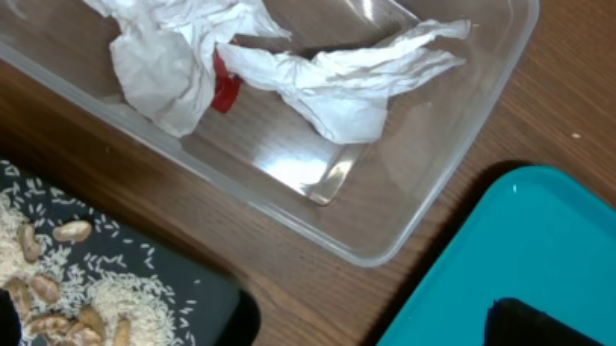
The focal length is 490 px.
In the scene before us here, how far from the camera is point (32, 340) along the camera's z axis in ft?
1.084

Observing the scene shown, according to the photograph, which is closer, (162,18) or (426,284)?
(162,18)

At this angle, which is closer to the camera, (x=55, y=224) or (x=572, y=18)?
(x=55, y=224)

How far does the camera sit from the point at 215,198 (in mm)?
355

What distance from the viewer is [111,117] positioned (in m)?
0.252

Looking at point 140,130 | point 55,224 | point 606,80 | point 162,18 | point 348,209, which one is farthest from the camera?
point 606,80

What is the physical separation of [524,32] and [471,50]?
0.142ft

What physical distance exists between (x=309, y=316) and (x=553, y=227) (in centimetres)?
20.7

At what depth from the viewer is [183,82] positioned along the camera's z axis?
0.304 metres

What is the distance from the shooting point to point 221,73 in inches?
12.04

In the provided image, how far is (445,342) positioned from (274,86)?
0.804 feet

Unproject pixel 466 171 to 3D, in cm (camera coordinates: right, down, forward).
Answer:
(12.1, -0.2, 39.5)

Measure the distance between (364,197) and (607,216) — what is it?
0.198 m

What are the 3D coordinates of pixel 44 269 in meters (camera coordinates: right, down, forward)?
(-0.183, 0.067, 0.327)

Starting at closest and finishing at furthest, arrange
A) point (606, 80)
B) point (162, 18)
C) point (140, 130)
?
1. point (140, 130)
2. point (162, 18)
3. point (606, 80)

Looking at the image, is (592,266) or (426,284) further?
(592,266)

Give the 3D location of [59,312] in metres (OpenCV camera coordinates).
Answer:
(-0.174, 0.098, 0.332)

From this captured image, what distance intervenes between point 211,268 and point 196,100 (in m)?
0.128

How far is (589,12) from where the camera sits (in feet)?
1.319

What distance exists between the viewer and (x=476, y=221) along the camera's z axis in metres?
0.398

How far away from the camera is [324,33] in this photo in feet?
1.170

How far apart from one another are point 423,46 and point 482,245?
0.170m

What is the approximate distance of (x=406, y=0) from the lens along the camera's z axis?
1.168ft
